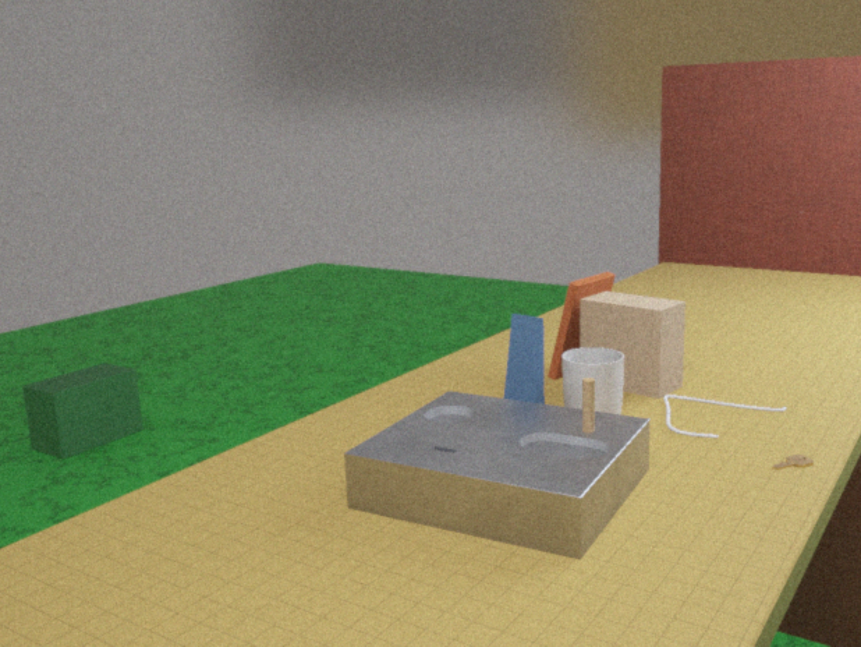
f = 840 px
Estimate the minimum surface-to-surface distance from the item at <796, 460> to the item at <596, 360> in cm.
18 centimeters.
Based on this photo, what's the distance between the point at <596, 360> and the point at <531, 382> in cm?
10 centimeters.
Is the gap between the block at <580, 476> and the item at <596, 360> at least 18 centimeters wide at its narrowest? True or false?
False.
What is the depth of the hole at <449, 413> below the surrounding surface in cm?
1 centimeter.
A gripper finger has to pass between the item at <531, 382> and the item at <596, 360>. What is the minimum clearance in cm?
3 centimeters.
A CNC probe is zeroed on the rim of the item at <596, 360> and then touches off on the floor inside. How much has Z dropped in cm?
6 centimeters.
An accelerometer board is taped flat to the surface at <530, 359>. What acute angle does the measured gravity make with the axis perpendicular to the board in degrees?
79 deg.
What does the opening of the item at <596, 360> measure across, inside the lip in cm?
6 centimeters.
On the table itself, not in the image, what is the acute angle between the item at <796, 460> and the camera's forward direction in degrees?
70 deg.
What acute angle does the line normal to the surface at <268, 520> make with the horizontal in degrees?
90 deg.
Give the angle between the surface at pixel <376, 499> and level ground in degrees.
90 deg.
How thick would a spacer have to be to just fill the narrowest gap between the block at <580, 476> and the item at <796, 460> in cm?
11 centimeters.
